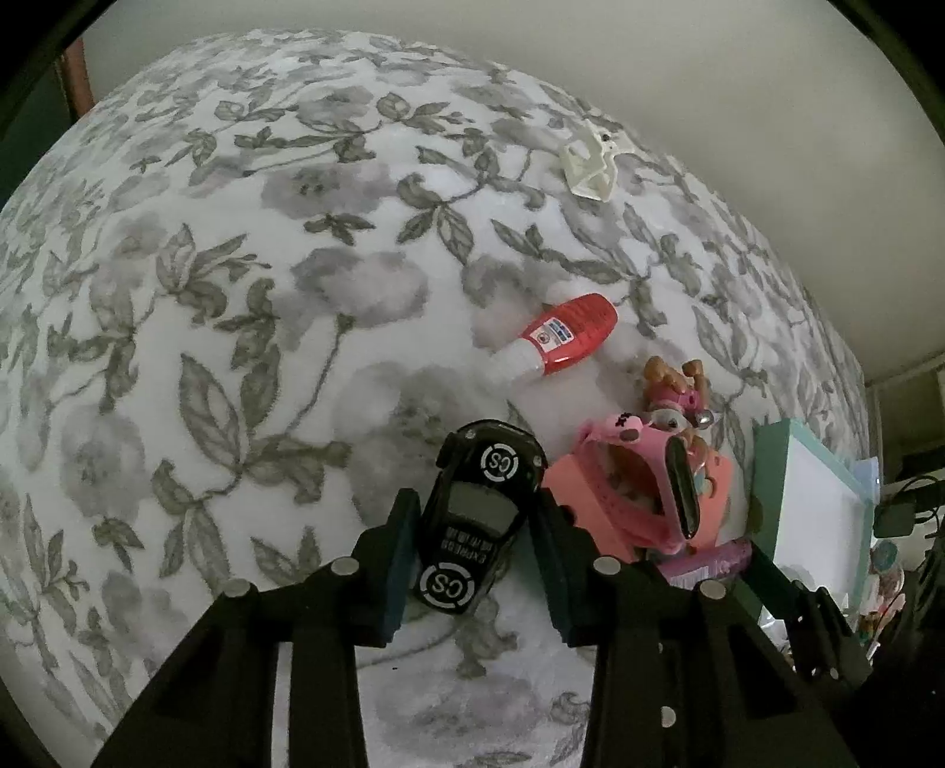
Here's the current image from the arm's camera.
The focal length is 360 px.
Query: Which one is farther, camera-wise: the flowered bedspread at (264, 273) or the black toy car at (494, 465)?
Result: the flowered bedspread
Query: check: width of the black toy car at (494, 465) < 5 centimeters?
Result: yes
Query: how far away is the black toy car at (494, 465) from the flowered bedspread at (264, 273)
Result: about 14 centimeters
